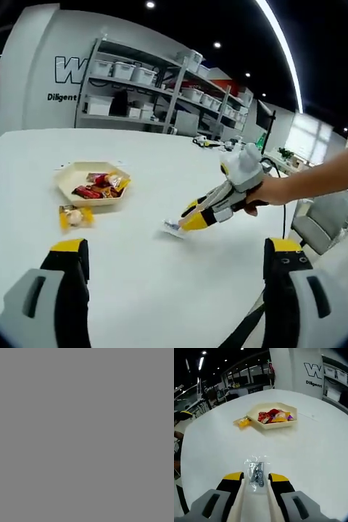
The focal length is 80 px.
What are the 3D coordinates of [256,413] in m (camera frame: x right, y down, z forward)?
(-0.020, -0.098, 0.345)

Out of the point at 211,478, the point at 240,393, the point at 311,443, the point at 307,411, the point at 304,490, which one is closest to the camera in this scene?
the point at 304,490

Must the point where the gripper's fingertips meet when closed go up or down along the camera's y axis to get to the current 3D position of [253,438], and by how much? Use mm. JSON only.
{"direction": "up", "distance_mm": 51}

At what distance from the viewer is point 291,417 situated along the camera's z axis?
279mm

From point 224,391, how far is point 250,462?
5224 millimetres

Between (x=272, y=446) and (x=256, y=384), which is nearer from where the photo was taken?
(x=272, y=446)

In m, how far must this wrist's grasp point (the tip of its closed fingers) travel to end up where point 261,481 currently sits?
0.031

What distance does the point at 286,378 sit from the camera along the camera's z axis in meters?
1.827

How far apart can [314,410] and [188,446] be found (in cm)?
71.7

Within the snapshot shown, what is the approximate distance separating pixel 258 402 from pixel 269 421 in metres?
0.321

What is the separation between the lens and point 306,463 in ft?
0.505

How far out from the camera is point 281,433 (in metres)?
0.242

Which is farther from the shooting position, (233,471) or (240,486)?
(233,471)

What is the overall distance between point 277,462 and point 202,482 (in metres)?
0.200

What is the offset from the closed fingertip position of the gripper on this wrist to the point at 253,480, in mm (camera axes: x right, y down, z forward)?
(-14, 30, 8)

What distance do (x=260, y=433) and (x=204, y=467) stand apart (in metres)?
0.208

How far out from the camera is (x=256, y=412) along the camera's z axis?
0.350 metres

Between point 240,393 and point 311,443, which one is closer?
point 311,443

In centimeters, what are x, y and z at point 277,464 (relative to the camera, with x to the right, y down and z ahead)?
(3.8, 6.7, 16.5)

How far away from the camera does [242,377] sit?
2278 mm

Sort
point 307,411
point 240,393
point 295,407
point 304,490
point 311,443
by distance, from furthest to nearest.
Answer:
point 240,393 → point 295,407 → point 307,411 → point 311,443 → point 304,490

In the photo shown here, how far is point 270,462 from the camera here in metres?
0.169

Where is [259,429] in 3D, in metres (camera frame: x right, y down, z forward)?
(-0.006, -0.020, 0.268)

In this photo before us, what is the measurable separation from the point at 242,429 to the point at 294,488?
0.248 meters

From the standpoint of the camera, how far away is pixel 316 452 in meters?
0.172

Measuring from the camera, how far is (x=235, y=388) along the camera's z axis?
2.271 meters

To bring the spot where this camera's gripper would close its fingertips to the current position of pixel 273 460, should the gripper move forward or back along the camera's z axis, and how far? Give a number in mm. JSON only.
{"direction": "forward", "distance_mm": 48}
